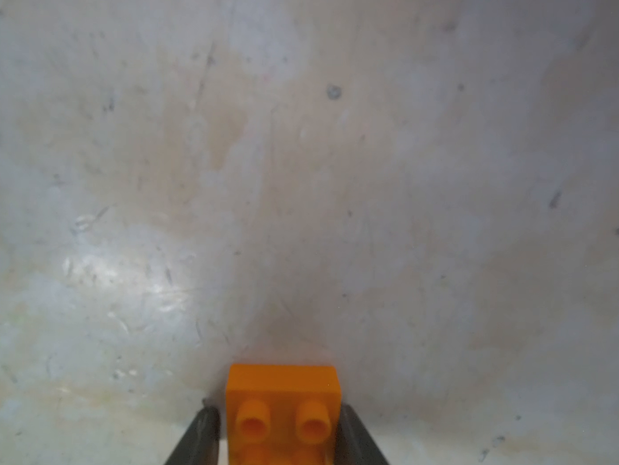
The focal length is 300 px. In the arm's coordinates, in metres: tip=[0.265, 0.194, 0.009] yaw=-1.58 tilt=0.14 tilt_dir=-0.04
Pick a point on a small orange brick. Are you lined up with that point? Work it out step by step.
Small orange brick: pixel (282, 420)
Spot straight below the gripper: (280, 413)
Gap right in the picture ≈ 0.001 m
Gap up in the picture ≈ 0.010 m, after correcting for the viewing angle (in raw pixels, the point is below the landing spot)
Picture right, in the arm's axes = (cos(yaw), sin(yaw)) = (cos(-1.58), sin(-1.58)) = (-0.009, -1.000)
Picture up, in the arm's axes = (-sin(yaw), cos(yaw)) = (1.000, -0.009)
Move = gap right × picture right + gap up × picture up = 0.001 × (-0.009, -1.000) + 0.010 × (1.000, -0.009) = (0.010, -0.001) m
Target = tip + move = (0.265, 0.194) + (0.010, -0.001) = (0.275, 0.193) m
Length of the move = √(0.010² + (-0.001)²) = 0.010 m
Lined up (within 0.02 m)? 0.010 < 0.02, so yes
